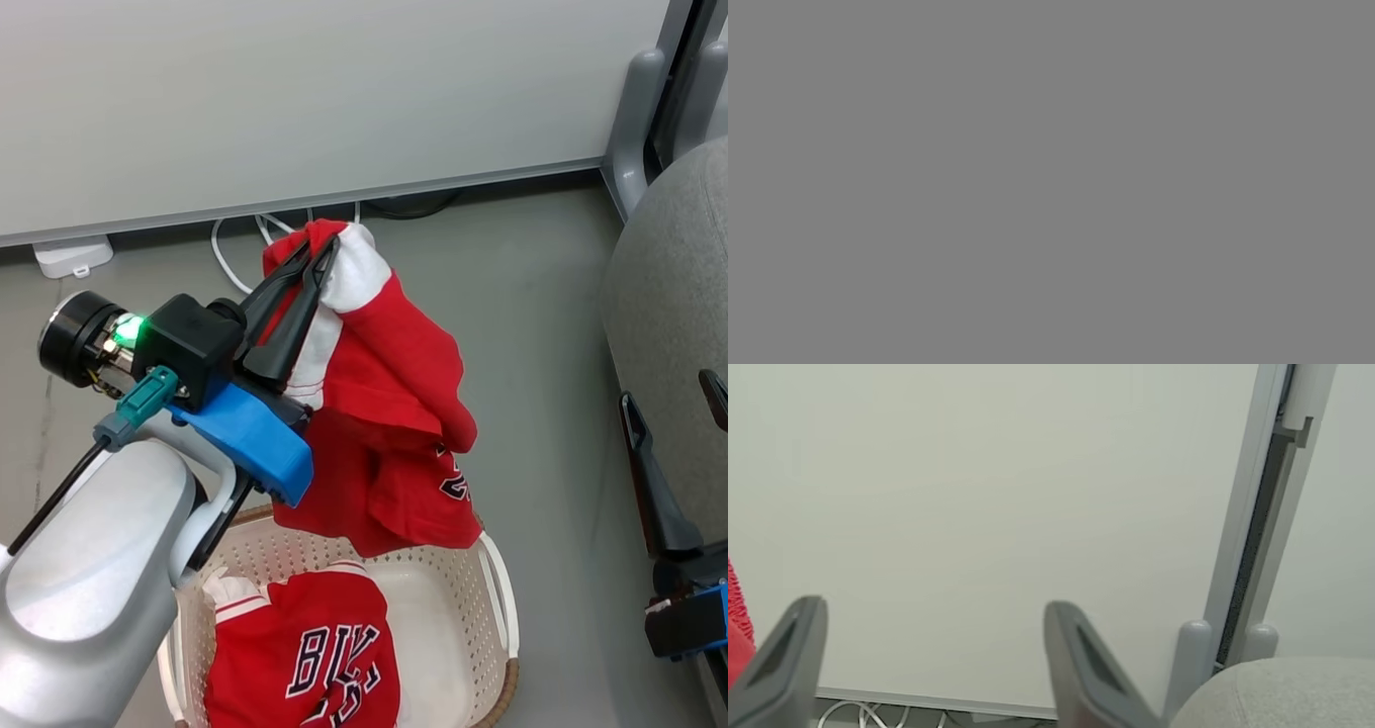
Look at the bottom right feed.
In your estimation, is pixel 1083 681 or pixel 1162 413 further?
pixel 1162 413

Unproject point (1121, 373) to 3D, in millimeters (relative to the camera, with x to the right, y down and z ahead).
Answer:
(73, -189, 645)

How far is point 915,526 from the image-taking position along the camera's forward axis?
0.698 metres

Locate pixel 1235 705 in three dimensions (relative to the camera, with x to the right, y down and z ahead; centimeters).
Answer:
(13.8, 12.4, 44.4)

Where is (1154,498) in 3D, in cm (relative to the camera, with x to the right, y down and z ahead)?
(11.9, -5.5, 69.8)

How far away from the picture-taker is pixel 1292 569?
740 mm

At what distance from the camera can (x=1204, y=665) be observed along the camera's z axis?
785 millimetres

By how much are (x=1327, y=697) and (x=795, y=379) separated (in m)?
0.623

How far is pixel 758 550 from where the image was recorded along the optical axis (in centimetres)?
70.3

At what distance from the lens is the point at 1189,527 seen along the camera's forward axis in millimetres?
713

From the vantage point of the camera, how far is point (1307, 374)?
65.9 centimetres

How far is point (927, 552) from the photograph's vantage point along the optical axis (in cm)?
71.3

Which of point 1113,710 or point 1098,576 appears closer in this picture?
point 1113,710

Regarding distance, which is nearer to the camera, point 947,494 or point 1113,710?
point 1113,710

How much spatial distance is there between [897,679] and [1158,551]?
16.14 inches

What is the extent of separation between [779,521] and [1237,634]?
2.063ft

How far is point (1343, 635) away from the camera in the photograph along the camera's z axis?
776 millimetres

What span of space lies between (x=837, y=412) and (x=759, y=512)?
7.13 inches

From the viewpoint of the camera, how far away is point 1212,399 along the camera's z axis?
66.0cm

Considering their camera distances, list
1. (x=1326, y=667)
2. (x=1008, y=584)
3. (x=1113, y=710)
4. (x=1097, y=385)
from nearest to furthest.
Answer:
(x=1113, y=710)
(x=1326, y=667)
(x=1097, y=385)
(x=1008, y=584)

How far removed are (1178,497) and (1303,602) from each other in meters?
0.218

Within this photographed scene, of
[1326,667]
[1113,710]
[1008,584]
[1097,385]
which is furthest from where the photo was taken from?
[1008,584]

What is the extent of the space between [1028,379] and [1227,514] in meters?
0.287
